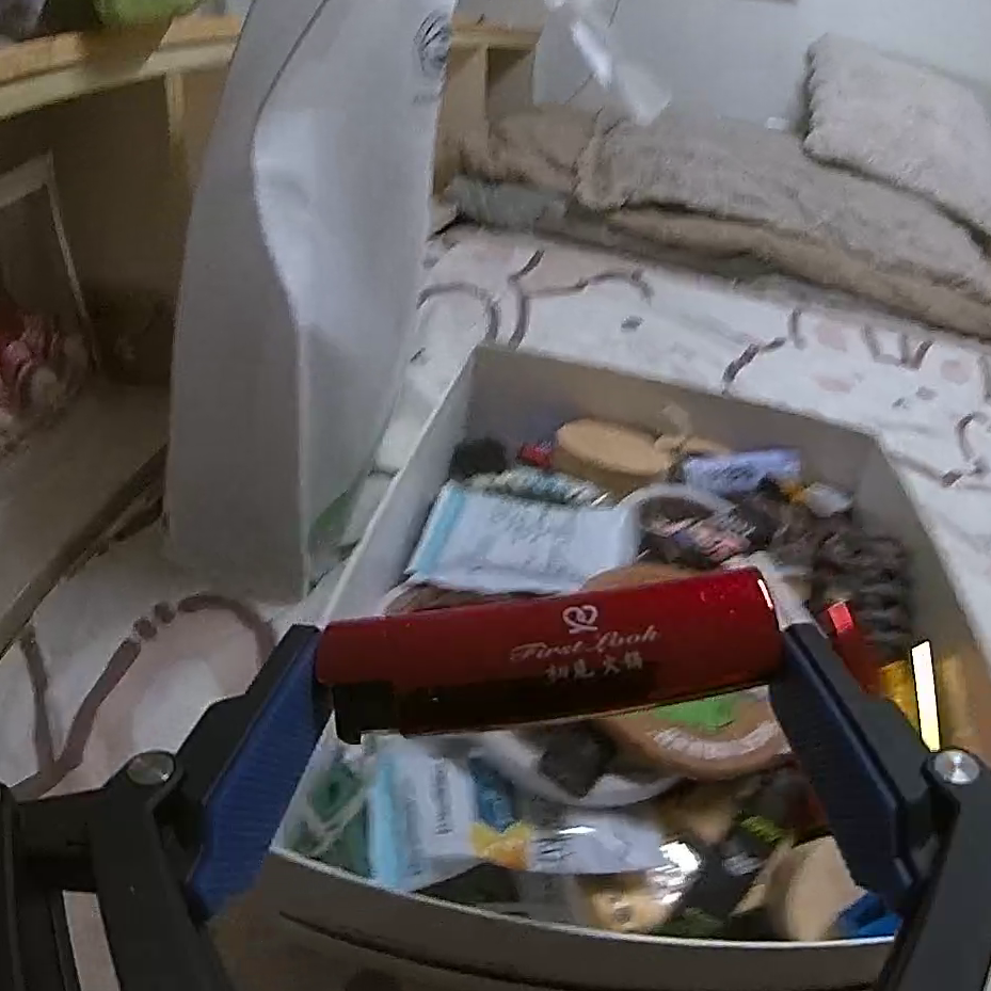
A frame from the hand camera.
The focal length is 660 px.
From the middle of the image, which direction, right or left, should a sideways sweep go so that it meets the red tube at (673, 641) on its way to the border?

right

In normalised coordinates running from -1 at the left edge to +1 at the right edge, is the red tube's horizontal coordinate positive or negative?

positive

